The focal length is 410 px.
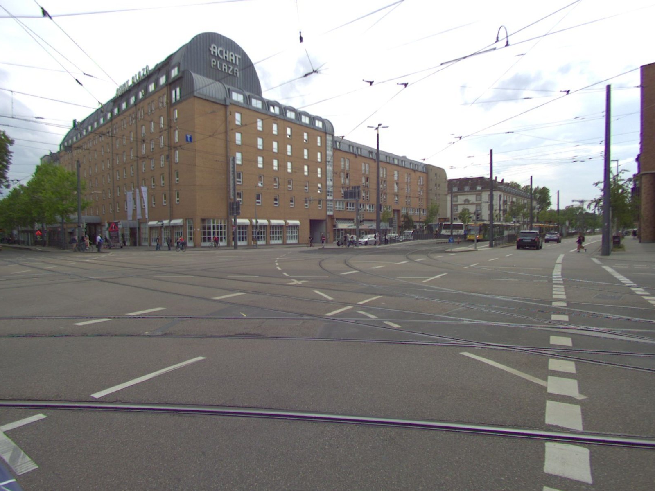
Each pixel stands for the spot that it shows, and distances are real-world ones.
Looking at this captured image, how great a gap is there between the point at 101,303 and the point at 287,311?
16.8 ft

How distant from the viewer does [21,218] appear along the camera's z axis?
60772mm

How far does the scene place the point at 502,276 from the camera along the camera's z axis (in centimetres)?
1593

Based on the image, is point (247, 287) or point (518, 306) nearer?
point (518, 306)

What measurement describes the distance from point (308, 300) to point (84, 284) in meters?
9.71

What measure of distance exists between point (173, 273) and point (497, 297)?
14048 millimetres

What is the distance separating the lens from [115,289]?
1313cm

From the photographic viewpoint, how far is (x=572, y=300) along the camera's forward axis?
9.92 m

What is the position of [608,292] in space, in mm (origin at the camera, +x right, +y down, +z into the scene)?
(7469, 1209, 11498)

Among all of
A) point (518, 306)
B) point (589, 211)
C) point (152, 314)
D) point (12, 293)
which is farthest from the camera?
point (589, 211)

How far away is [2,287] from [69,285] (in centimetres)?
226

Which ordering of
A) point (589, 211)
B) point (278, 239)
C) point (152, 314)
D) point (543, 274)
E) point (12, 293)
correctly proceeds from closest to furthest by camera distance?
point (152, 314) → point (12, 293) → point (543, 274) → point (589, 211) → point (278, 239)

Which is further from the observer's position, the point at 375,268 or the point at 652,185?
the point at 652,185

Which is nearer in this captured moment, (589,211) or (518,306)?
(518,306)

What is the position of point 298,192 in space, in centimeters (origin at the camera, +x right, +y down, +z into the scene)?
(-507, -882, 6890)

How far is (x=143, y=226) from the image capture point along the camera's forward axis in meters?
64.0

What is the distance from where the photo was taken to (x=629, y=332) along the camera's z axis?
6.74m

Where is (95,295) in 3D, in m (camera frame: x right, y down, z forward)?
(-6.83, 1.42, 11.53)

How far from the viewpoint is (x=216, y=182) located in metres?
54.8

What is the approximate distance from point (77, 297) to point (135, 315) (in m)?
4.00

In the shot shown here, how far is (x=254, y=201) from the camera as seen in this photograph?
2385 inches

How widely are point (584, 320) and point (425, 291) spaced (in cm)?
442

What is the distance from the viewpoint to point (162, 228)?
190ft
